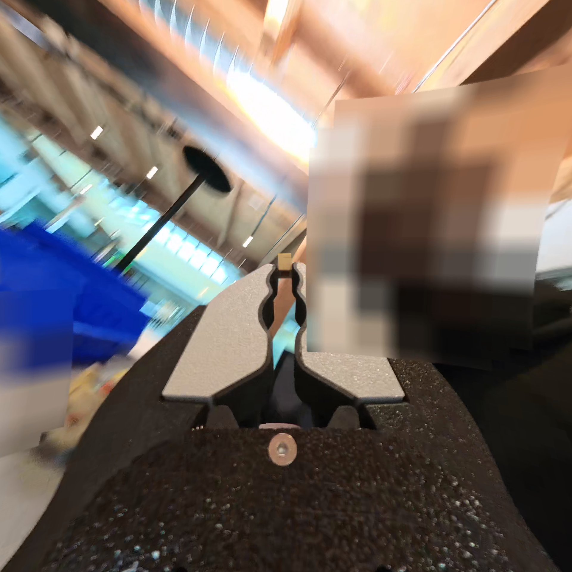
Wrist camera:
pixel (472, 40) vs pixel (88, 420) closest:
pixel (88, 420)
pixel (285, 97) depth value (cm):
182
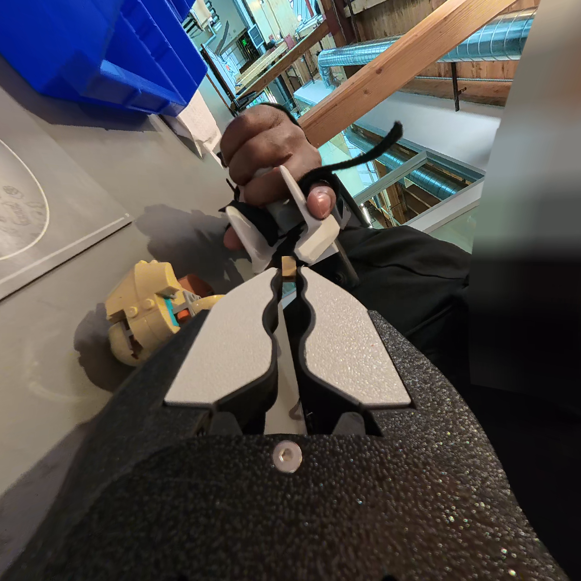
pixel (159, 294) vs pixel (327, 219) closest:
pixel (159, 294)
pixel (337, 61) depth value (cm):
424
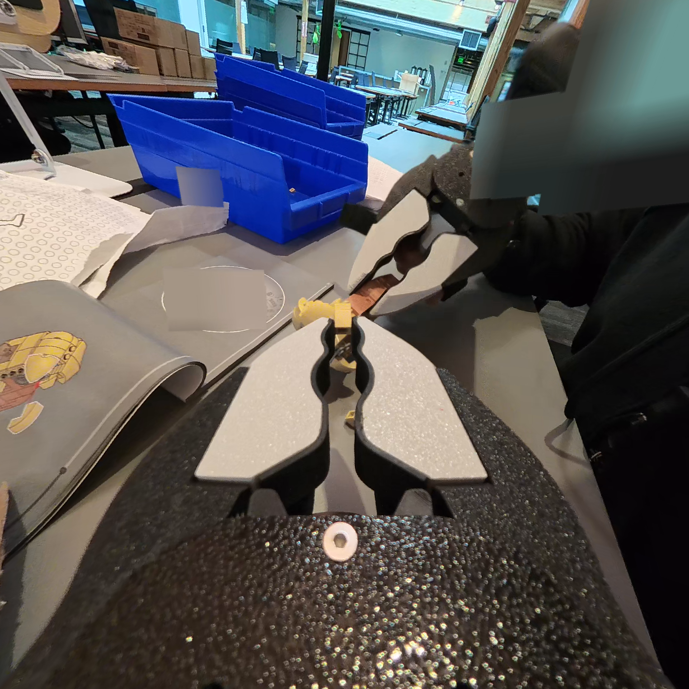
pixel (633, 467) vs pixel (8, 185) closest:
pixel (633, 467)
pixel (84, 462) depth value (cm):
14
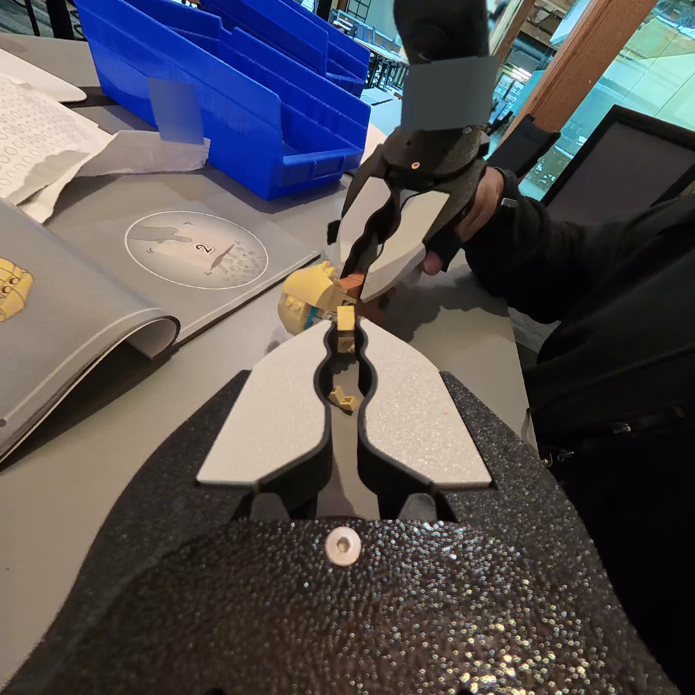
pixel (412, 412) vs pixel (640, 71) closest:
pixel (412, 412)
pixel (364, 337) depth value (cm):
11
